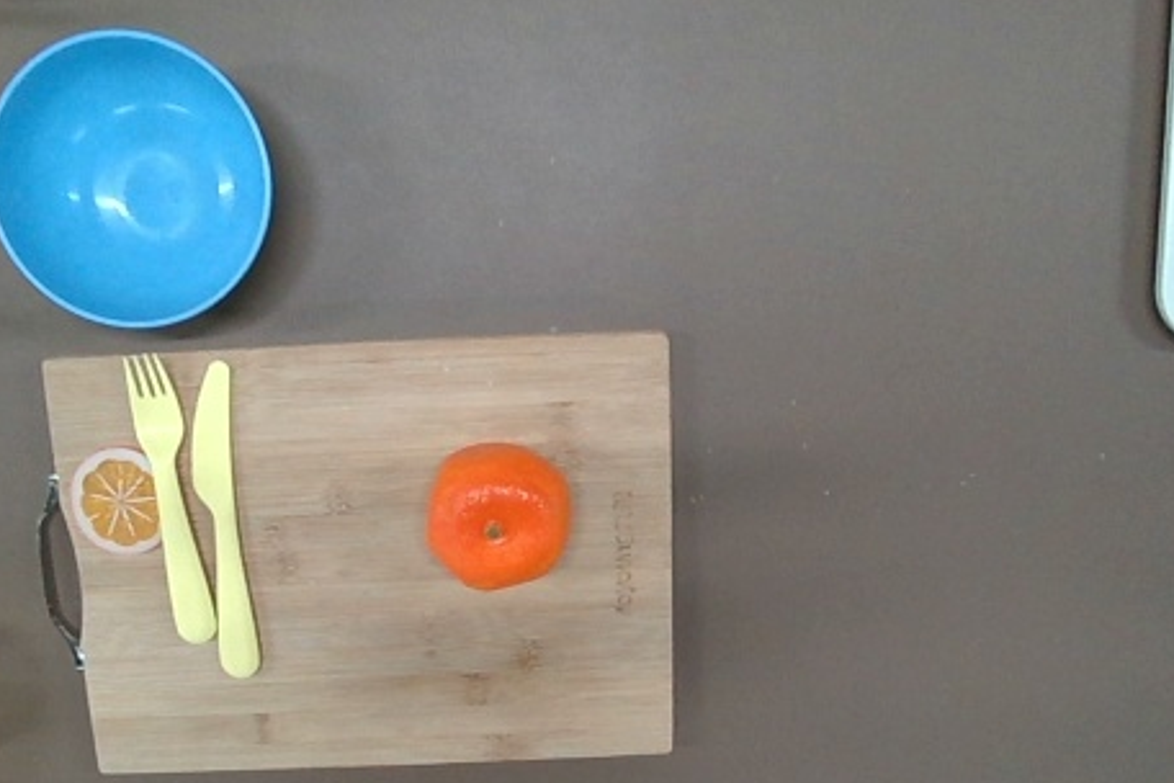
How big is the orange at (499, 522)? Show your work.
Actual span: about 7.2 cm
Opposite edges: (499, 444), (499, 588)
Apparent span = 588 - 444 = 144 px
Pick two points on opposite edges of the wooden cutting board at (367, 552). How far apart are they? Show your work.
Actual span: about 32.3 cm
Opposite edges: (79, 563), (671, 542)
Apparent span = sqrt((671 - 79)^2 + (563 - 542)^2) = 592 px
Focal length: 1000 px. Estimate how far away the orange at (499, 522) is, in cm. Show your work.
Depth = focal length * actual span / apparent span = 1000 * 7.2 / 144 = 50.0 cm
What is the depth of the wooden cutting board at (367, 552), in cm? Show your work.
Depth = focal length * actual span / apparent span = 1000 * 32.3 / 592 = 54.6 cm
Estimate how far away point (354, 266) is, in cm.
52.6
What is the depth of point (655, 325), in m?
0.533
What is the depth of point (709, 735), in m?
0.579
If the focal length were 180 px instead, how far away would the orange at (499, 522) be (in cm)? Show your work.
Depth = focal length * actual span / apparent span = 180 * 7.2 / 144 = 9.0 cm
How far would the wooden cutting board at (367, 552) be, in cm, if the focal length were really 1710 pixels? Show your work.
Depth = focal length * actual span / apparent span = 1710 * 32.3 / 592 = 93.3 cm
